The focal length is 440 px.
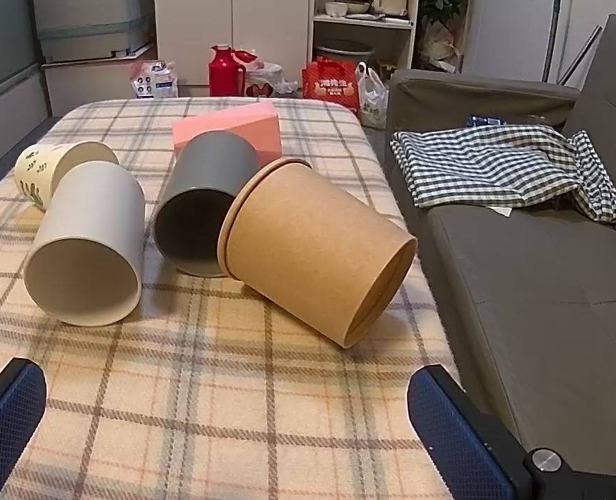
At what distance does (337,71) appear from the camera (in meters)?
1.777

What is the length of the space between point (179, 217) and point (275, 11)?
1.756 meters

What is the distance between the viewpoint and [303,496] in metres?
0.182

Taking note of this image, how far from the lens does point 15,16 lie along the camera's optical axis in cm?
140.8

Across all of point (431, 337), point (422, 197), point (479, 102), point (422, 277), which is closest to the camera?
point (431, 337)

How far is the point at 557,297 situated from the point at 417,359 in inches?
19.75

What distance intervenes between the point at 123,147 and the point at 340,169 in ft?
0.777

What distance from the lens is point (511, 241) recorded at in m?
0.729

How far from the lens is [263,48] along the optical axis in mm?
1810

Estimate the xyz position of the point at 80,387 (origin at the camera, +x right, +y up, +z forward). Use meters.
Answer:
(-0.124, -0.078, 0.210)

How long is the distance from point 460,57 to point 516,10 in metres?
0.617

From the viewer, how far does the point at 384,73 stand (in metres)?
2.059

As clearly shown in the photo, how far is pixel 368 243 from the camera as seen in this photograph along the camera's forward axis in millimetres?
221

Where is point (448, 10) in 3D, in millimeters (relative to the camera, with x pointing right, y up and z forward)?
(727, 1134, 1811)

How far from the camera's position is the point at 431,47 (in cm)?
204.9

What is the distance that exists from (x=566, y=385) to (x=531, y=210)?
43.4 cm

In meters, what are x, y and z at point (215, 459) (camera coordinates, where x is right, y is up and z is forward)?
(-0.041, -0.103, 0.192)

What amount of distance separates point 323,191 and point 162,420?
0.151 m

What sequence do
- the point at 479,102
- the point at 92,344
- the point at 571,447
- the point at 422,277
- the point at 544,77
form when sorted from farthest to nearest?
the point at 544,77 > the point at 479,102 > the point at 571,447 > the point at 422,277 > the point at 92,344

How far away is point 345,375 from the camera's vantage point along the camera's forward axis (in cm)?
24.2

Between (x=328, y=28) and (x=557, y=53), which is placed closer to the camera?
(x=557, y=53)

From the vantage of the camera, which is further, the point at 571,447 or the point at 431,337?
the point at 571,447

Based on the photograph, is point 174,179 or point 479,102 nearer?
point 174,179
